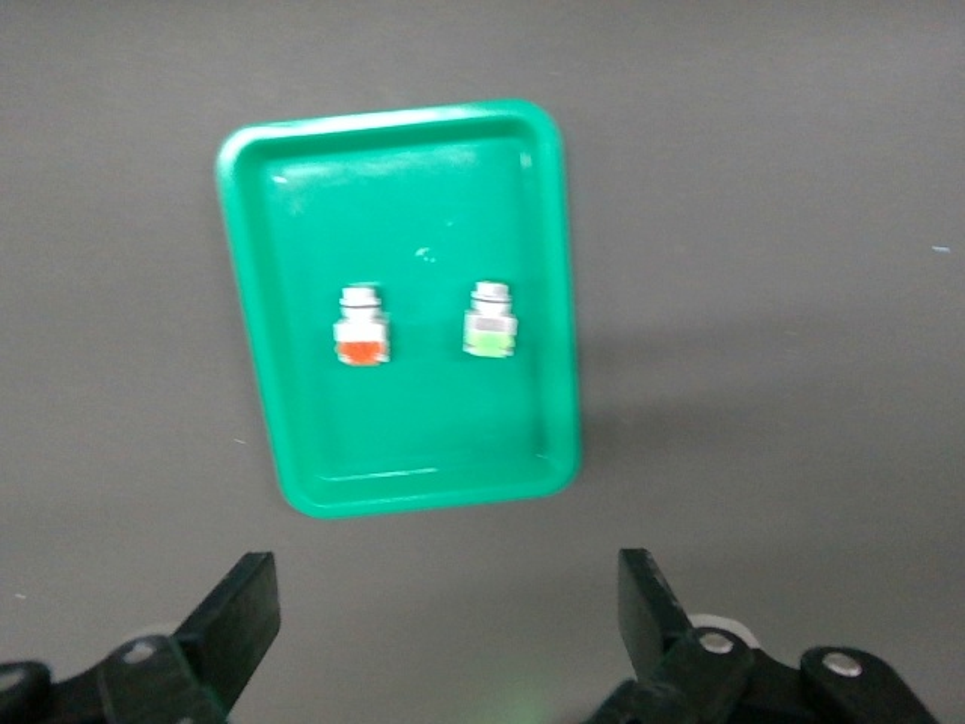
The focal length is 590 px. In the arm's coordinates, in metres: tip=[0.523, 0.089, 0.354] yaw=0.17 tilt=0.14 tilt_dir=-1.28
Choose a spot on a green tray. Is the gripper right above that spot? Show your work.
Green tray: pixel (419, 204)
Where the gripper would land: (467, 346)
Offset right in the picture: about -0.036 m
Offset up in the picture: about 0.121 m
Picture right, in the arm's axes = (cos(yaw), sin(yaw)) = (cos(0.17), sin(0.17)) = (0.986, 0.169)
Picture up, in the arm's axes = (-sin(yaw), cos(yaw)) = (-0.169, 0.986)
Move = offset right * picture right + offset up * picture up = -0.036 * (0.986, 0.169) + 0.121 * (-0.169, 0.986) = (-0.056, 0.113) m
Target = tip + move = (0.523, 0.089) + (-0.056, 0.113) = (0.467, 0.202) m
Distance to move = sqrt((-0.056)^2 + 0.113^2) = 0.126 m
Lined up (within 0.02 m)? 0.126 >= 0.02, so no
